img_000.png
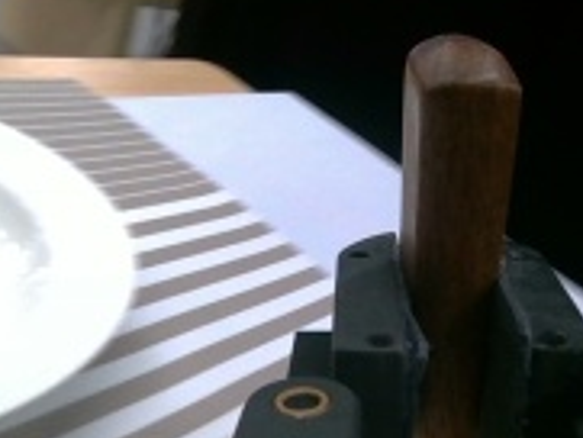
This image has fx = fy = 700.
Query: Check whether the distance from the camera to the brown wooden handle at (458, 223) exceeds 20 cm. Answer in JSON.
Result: {"value": false}
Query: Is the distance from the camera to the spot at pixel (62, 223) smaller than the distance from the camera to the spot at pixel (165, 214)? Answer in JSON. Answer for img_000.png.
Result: {"value": true}
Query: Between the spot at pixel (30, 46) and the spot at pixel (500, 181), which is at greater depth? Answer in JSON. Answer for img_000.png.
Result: {"value": "spot at pixel (30, 46)"}
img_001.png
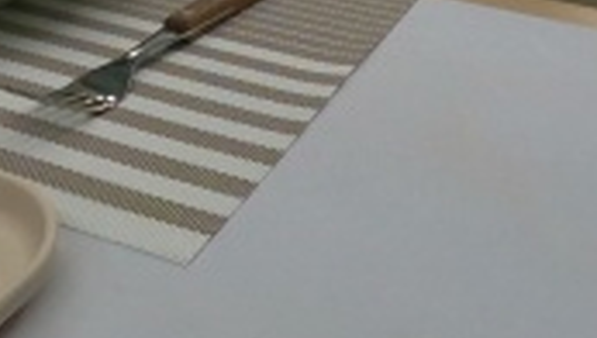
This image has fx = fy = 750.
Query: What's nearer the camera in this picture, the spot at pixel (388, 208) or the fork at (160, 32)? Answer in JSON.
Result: {"value": "spot at pixel (388, 208)"}
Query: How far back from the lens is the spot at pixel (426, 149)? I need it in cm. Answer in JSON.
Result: {"value_cm": 27.9}
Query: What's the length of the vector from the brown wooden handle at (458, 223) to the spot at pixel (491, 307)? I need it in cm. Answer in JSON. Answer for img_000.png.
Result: {"value_cm": 1.3}
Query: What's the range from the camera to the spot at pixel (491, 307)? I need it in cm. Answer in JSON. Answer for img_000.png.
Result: {"value_cm": 9.0}
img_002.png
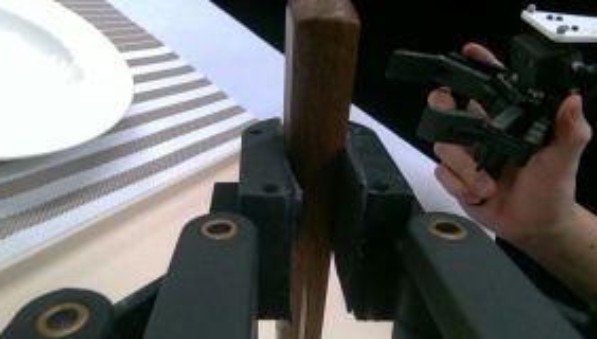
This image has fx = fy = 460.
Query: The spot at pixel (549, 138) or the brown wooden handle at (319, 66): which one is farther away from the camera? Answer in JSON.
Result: {"value": "spot at pixel (549, 138)"}
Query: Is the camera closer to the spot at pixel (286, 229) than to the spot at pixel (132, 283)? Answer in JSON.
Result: {"value": true}
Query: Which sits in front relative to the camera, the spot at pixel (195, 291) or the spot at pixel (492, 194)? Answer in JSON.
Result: {"value": "spot at pixel (195, 291)"}
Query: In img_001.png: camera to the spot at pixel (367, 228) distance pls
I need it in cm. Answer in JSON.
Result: {"value_cm": 23.4}
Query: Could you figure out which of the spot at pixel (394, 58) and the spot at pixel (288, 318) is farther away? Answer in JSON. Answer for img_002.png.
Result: {"value": "spot at pixel (394, 58)"}
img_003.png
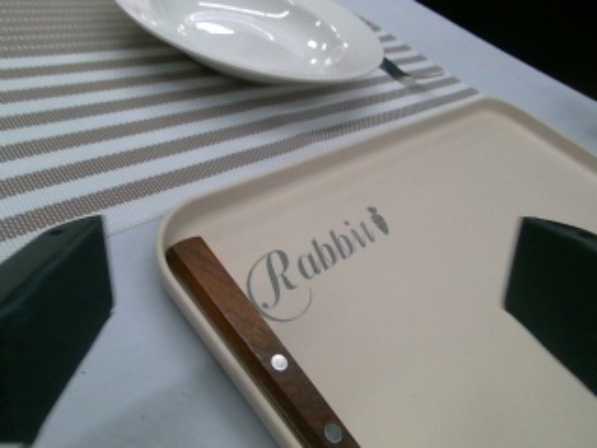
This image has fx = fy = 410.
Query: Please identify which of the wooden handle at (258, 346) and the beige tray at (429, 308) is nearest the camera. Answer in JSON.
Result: {"value": "wooden handle"}
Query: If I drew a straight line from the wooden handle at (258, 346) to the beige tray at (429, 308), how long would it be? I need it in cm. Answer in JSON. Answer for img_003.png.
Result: {"value_cm": 9.5}
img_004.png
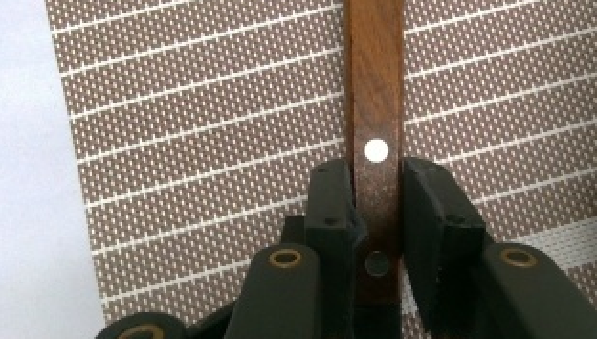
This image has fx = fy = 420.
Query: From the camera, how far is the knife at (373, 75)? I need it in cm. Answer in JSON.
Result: {"value_cm": 9.5}
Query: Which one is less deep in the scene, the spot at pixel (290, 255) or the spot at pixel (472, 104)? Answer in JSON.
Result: {"value": "spot at pixel (290, 255)"}
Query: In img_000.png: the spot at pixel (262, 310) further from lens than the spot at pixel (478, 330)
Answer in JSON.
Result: {"value": true}
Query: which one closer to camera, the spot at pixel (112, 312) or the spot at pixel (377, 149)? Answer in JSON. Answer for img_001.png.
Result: {"value": "spot at pixel (112, 312)"}
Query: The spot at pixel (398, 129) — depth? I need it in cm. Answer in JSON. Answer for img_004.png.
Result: {"value_cm": 9.4}
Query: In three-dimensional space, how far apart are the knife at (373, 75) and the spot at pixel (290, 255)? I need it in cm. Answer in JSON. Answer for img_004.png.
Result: {"value_cm": 4.7}
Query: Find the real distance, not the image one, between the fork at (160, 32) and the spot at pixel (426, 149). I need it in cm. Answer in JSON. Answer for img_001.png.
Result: {"value_cm": 13.4}
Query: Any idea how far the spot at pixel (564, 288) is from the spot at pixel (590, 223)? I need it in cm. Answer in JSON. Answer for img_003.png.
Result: {"value_cm": 26.8}
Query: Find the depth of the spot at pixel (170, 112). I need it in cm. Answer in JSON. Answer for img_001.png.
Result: {"value_cm": 28.9}
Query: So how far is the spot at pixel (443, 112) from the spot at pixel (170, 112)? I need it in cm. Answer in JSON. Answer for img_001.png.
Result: {"value_cm": 10.9}
